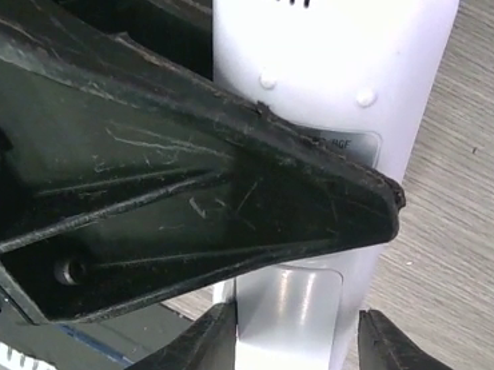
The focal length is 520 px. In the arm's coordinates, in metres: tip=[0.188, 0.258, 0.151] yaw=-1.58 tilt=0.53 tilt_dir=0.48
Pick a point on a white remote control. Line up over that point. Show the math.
White remote control: at (334, 23)
Spot straight below the gripper: (295, 316)
Error right in the picture ≈ 0.016 m
Error up in the picture ≈ 0.077 m
Picture right, in the arm's axes = (cos(yaw), sin(yaw)) = (cos(-1.58), sin(-1.58)) = (-0.009, -1.000)
Picture up, in the arm's axes = (-sin(yaw), cos(yaw)) = (1.000, -0.009)
Move = error right × picture right + error up × picture up = 0.016 × (-0.009, -1.000) + 0.077 × (1.000, -0.009) = (0.077, -0.017) m
Target = tip + move = (0.188, 0.258) + (0.077, -0.017) = (0.265, 0.241) m
Length of the move = √(0.077² + (-0.017)²) = 0.079 m
Already lined up (within 0.02 m)? 0.079 ≥ 0.02, so no
